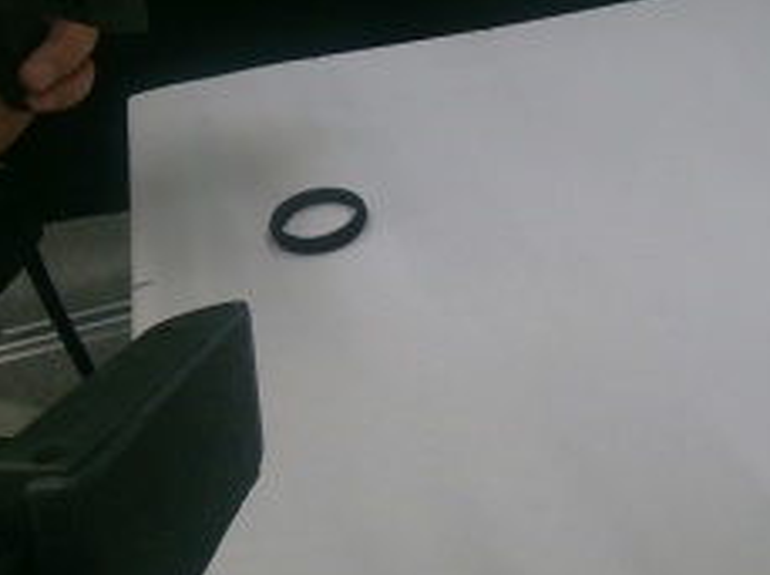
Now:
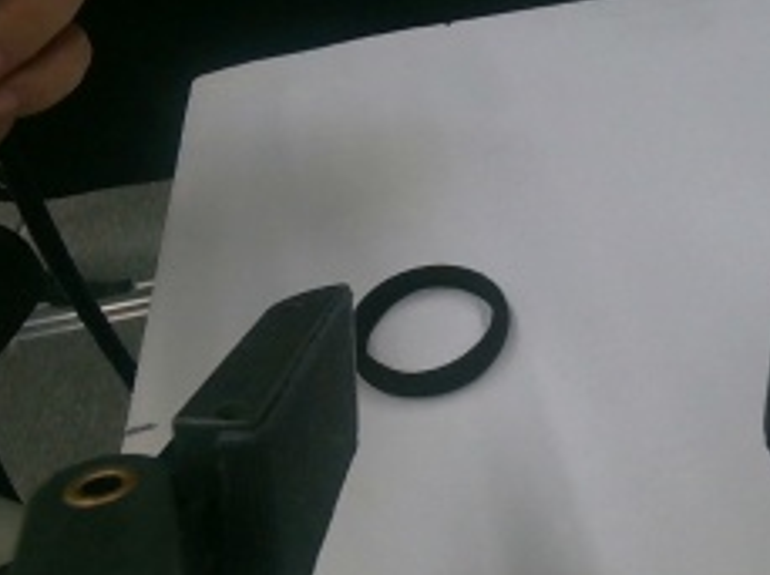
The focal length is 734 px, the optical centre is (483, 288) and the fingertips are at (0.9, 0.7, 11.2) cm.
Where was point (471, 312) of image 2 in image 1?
[346, 212]
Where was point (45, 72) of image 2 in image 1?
[74, 83]
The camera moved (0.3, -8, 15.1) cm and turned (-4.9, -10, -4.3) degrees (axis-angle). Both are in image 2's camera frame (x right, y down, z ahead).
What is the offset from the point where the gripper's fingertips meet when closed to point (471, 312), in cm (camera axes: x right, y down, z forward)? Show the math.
Match in image 1: (346, 212)
Lens distortion: small
Corrected for the turn = (346, 212) rotated by (4.9, 10, 4.3) degrees = (483, 144)
Shift in y = 144 - 312 = -168 px
Pixels from centre = 144 - 288 = -144 px
Depth = (focal length * move down - pixels from centre * move ahead) / shift = (734 * (-8) - (-144) * 15.1) / (-168) = (-5872 - (-2174.4)) / (-168) = -3697.6 / (-168) = 22.0 cm
Right of the camera = (x - centre x) * depth / focal length = (471 - 483) * 22.0 / 734 = -0.4 cm
Down from the camera = (y - centre y) * depth / focal length = (312 - 288) * 22.0 / 734 = 0.7 cm
From the fingertips = (right, down, depth) - fingertips = (-0.4, 0.7, 22.0) - (0.9, 0.7, 11.2) = (-1.3, 0.0, 10.8) cm
Between the fingers? no
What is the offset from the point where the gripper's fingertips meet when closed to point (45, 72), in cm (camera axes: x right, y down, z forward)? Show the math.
Match in image 1: (74, 83)
Lens distortion: small
Corrected for the turn = (74, 83) rotated by (4.9, 10, 4.3) degrees = (237, 7)
Shift in x = 237 - 45 = 192 px
Pixels from centre = 237 - 483 = -246 px
Depth = (focal length * move right - pixels from centre * move ahead) / shift = (734 * 0.3 - (-246) * 15.1) / 192 = (220.2 - (-3714.6)) / 192 = 3934.8 / 192 = 20.5 cm
Right of the camera ≈ -12.4 cm
Down from the camera ≈ -6.1 cm
From the fingertips = (right, down, depth) - fingertips = (-12.4, -6.1, 20.5) - (0.9, 0.7, 11.2) = (-13.3, -6.8, 9.3) cm
Between the fingers? no
